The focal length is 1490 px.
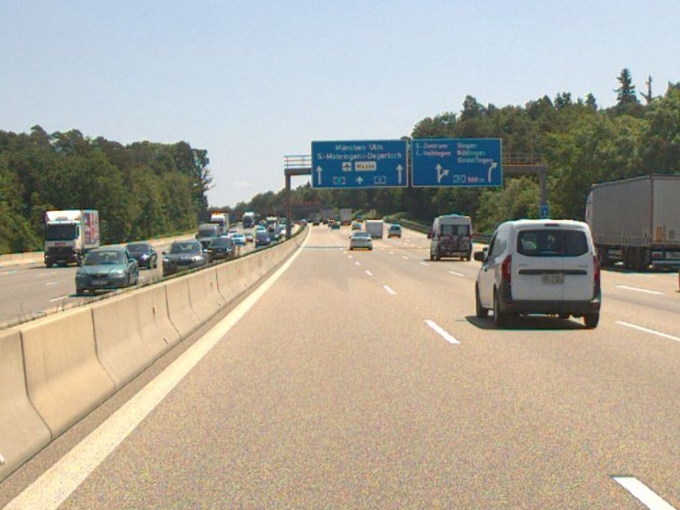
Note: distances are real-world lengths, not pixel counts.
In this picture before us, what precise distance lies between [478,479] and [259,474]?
4.67ft

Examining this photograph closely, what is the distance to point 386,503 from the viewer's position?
8.69 meters

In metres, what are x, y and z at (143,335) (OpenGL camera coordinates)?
(-2.38, -0.92, -17.96)

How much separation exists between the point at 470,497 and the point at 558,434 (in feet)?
10.1

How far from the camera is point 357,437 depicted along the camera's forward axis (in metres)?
11.4

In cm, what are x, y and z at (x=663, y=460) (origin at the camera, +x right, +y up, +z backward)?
(225, -136, -1032)

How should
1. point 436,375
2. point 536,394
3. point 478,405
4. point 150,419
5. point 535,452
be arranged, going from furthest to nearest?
point 436,375 → point 536,394 → point 478,405 → point 150,419 → point 535,452

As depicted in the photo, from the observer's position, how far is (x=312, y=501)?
8.69 meters

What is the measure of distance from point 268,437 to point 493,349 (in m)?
9.21

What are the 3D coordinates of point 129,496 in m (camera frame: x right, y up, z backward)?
(-1.24, -1.36, -8.83)

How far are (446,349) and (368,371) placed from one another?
3.58 metres

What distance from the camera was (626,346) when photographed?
20869 millimetres

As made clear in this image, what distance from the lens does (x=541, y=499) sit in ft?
28.8

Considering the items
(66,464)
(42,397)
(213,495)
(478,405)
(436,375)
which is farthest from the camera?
(436,375)

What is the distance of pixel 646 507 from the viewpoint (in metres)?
8.51

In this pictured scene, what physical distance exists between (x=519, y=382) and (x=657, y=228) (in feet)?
157

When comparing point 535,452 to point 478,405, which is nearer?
point 535,452

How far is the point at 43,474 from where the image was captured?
9.56 m

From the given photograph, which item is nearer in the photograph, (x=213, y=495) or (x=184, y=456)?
(x=213, y=495)

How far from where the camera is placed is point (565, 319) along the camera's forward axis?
1078 inches

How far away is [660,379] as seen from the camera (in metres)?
16.1

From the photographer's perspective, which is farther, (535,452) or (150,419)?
(150,419)

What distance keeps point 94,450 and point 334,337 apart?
12.0m
